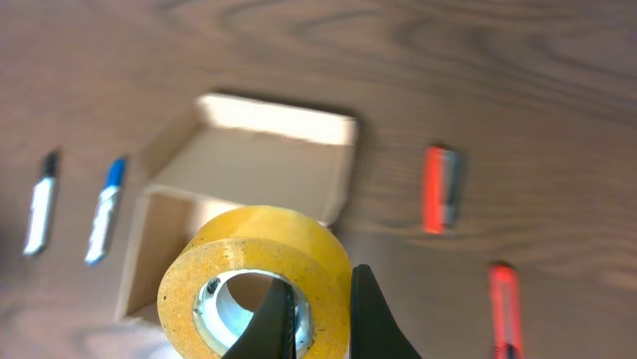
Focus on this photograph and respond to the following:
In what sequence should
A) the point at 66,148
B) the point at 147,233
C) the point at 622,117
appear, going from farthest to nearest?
the point at 66,148 → the point at 622,117 → the point at 147,233

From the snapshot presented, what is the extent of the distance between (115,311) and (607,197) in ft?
2.099

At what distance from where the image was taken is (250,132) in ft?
1.398

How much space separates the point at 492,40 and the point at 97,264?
0.601 m

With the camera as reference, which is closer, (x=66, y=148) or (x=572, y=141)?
(x=572, y=141)

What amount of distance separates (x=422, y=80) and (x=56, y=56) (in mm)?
519

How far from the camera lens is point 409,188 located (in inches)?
15.93

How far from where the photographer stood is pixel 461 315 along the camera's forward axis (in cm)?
39.0

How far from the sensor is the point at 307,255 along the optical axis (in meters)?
0.084

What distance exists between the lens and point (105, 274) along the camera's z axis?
438 mm

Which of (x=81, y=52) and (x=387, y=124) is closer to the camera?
(x=387, y=124)

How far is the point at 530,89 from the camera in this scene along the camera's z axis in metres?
0.397

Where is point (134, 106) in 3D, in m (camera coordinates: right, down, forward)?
(-0.252, -0.100, 0.448)

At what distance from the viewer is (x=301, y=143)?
0.414m

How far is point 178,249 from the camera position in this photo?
0.420 meters

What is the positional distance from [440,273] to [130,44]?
519 mm

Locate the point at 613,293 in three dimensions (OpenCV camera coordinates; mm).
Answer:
(348, 135, 374)

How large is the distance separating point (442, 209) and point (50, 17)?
2.007 feet

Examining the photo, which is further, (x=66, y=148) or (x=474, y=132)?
(x=66, y=148)

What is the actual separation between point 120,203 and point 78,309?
0.513 ft

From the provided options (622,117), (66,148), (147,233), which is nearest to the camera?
(147,233)

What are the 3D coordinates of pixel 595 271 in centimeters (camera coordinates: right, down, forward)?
(33.1, 11.0, 37.7)

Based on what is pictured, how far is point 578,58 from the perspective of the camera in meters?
0.393
